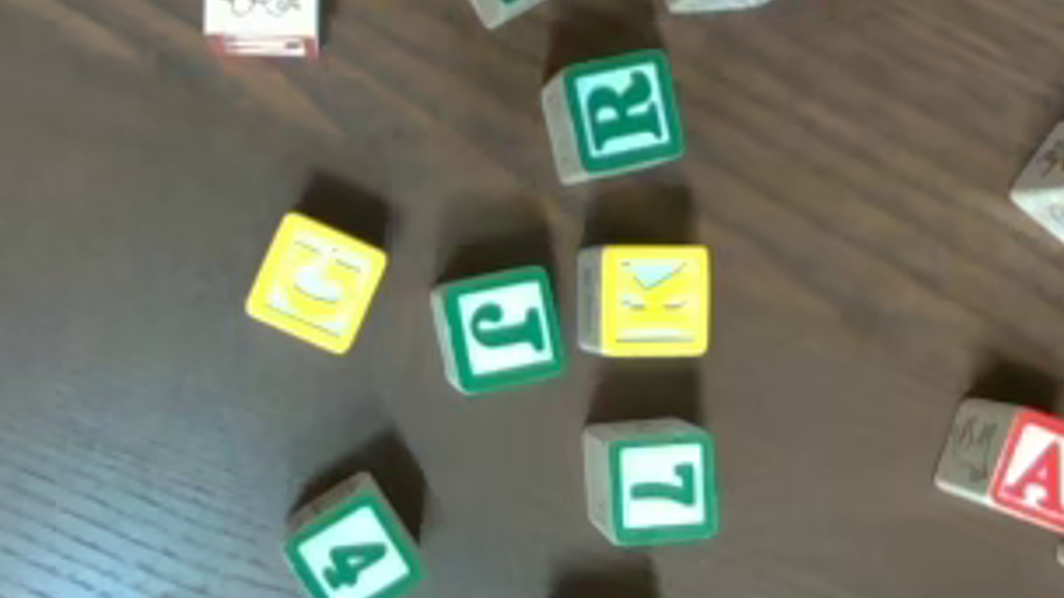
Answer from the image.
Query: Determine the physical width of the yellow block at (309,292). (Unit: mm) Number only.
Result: 30
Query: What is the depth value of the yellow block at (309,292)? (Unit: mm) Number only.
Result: 306
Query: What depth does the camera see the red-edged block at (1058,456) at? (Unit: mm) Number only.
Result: 322
